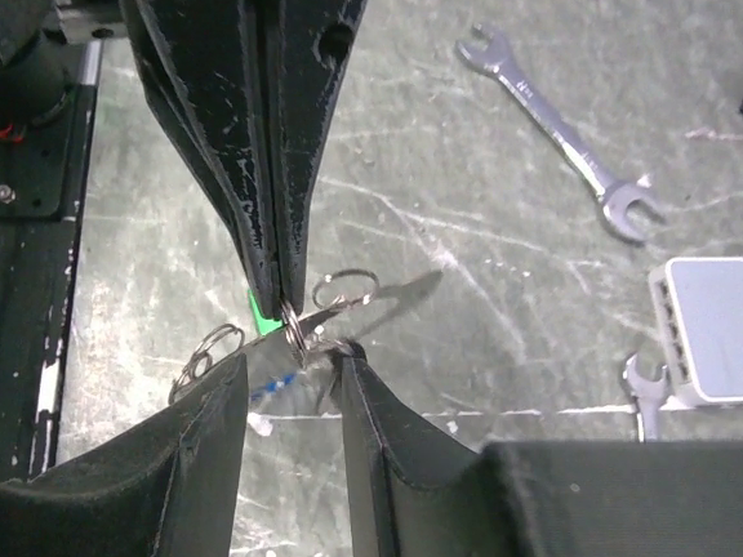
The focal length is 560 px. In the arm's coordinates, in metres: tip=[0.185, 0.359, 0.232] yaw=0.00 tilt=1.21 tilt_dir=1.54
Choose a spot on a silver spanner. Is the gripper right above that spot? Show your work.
Silver spanner: pixel (490, 58)
Where the gripper would land: (285, 444)
Error right in the picture ~ 0.166 m
Error up in the picture ~ 0.314 m
Picture right, in the arm's axes = (cos(yaw), sin(yaw)) = (cos(0.00), sin(0.00)) = (1.000, 0.000)
Picture up, in the arm's axes = (-sin(yaw), cos(yaw)) = (0.000, 1.000)
Move = error right * picture right + error up * picture up = 0.166 * (1.000, 0.000) + 0.314 * (0.000, 1.000) = (0.166, 0.314) m
Goal = tip + move = (0.185, 0.359) + (0.166, 0.314) = (0.351, 0.673) m
Length of the move = sqrt(0.166**2 + 0.314**2) = 0.355 m
Lined up (within 0.02 m)? 0.355 >= 0.02, so no
